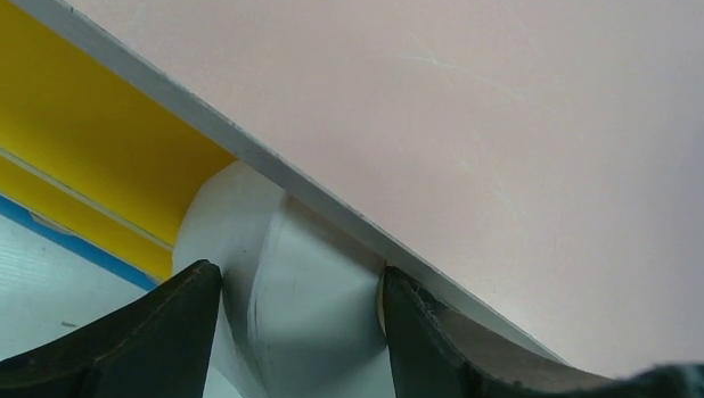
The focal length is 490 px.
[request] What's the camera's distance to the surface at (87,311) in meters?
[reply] 0.42 m, roughly.
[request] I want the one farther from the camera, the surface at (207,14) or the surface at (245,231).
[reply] It would be the surface at (245,231).
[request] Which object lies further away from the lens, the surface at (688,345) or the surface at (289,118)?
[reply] Farther: the surface at (688,345)
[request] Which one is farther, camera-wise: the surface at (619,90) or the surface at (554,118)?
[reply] The surface at (619,90) is deeper.
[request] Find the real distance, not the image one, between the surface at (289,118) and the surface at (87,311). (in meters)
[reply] Somewhere around 0.41 m.
